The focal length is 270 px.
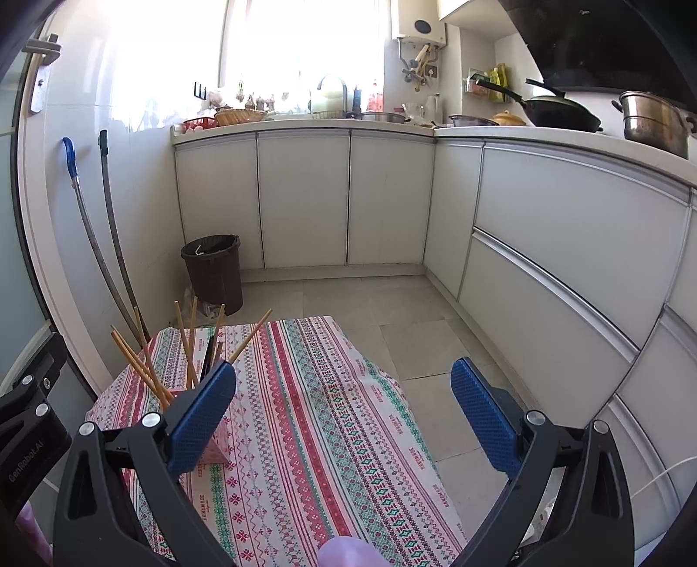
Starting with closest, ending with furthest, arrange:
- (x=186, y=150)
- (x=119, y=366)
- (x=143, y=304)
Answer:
(x=119, y=366) < (x=143, y=304) < (x=186, y=150)

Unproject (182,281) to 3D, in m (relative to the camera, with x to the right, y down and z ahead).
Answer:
(-0.743, -0.032, 1.078)

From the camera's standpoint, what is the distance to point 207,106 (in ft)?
3.827

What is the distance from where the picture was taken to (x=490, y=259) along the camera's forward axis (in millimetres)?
790

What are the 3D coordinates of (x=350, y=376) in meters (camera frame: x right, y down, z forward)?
(0.011, 0.156, 0.459)

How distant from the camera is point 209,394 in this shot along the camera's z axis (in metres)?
0.084

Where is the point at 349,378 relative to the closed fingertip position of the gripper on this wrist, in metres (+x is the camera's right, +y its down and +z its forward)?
(0.008, 0.121, 0.325)

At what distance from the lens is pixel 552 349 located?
1.718 feet

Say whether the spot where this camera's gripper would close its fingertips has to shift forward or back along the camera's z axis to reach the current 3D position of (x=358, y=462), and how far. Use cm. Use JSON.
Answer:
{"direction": "forward", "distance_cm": 18.7}

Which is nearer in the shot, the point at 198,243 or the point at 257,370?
the point at 257,370

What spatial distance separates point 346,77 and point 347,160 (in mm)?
830

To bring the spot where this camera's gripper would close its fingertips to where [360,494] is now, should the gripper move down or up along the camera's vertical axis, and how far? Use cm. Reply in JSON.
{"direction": "down", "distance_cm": 22.9}

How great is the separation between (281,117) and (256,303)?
1.075 meters

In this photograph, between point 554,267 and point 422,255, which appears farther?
point 422,255

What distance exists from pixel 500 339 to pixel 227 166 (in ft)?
4.063

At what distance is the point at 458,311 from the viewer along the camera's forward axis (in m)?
1.065

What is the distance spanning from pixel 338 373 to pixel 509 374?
24.74 inches

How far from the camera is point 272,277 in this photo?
4.193ft

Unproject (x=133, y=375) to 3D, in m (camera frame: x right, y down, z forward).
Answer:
(-0.440, 0.182, 0.412)

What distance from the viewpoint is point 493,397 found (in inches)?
3.09

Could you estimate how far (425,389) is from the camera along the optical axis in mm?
743

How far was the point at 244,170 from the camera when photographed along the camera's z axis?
1.009m

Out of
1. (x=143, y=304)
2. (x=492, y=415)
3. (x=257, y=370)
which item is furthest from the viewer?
(x=143, y=304)

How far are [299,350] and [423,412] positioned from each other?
0.408 m

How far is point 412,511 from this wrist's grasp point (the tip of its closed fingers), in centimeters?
28.2

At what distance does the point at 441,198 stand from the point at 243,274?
99.0 centimetres

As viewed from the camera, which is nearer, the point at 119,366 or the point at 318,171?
the point at 119,366
